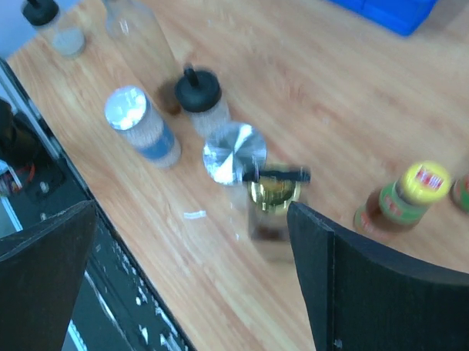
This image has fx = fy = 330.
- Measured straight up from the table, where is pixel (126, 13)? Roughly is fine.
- approx. 21 centimeters
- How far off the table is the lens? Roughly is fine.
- approx. 47 centimeters
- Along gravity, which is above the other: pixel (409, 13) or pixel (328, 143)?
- pixel (409, 13)
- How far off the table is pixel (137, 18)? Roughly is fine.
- approx. 19 centimeters
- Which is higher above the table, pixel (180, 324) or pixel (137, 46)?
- pixel (137, 46)
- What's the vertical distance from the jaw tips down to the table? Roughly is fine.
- approx. 33 centimeters
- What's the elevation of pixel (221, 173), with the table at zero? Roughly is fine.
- approx. 15 centimeters
